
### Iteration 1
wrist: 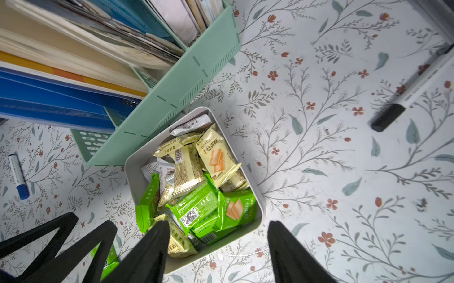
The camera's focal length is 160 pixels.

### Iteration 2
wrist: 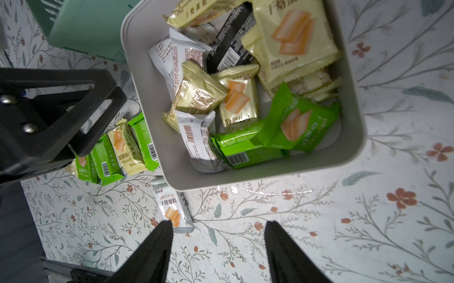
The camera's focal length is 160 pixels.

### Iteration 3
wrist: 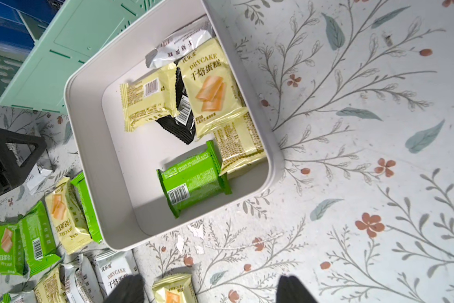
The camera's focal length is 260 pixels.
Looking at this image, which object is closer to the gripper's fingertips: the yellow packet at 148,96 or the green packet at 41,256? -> The yellow packet
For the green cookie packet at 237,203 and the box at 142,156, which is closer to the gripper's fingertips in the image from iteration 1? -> The green cookie packet
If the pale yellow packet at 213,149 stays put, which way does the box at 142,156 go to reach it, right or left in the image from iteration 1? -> Right
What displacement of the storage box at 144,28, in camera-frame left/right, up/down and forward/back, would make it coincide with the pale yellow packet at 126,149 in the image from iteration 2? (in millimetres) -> 64 mm left, 137 mm down, 75 mm forward
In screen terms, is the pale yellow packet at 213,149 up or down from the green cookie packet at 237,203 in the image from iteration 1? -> Up
